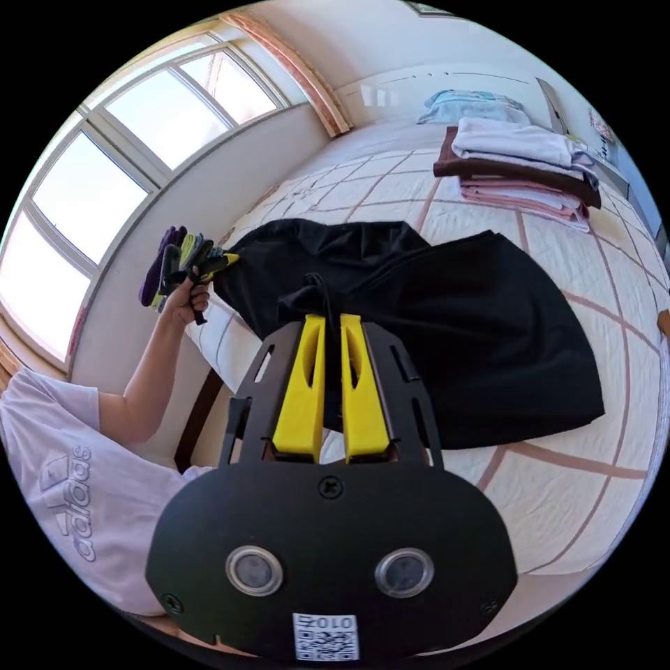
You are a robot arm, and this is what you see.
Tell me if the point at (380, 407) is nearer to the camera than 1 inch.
No.
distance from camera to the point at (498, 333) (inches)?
6.7 inches.
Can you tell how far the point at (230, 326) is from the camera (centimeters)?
44.7 centimeters.
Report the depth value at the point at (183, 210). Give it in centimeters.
77.3 centimeters.
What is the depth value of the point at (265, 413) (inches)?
2.7 inches.
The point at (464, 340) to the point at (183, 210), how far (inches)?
55.6 inches.
